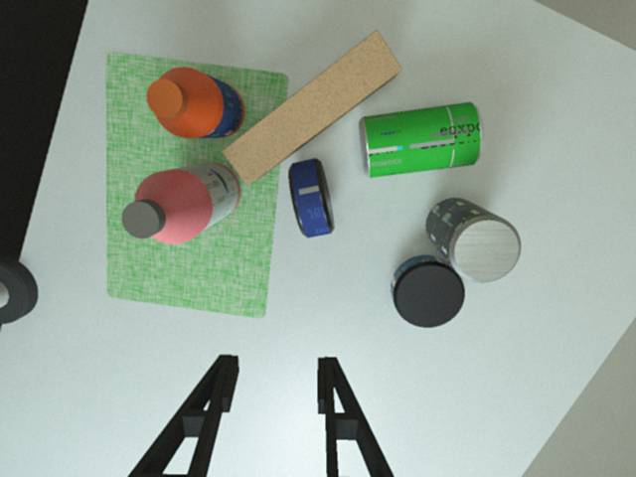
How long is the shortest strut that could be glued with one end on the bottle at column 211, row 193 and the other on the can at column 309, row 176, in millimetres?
70
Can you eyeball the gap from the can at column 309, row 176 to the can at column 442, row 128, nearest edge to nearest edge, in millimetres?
44
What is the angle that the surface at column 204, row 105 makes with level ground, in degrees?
58
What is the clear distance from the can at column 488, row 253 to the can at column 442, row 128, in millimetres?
38
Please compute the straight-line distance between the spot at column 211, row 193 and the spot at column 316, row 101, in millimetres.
140
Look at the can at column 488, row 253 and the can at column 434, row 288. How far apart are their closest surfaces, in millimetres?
10
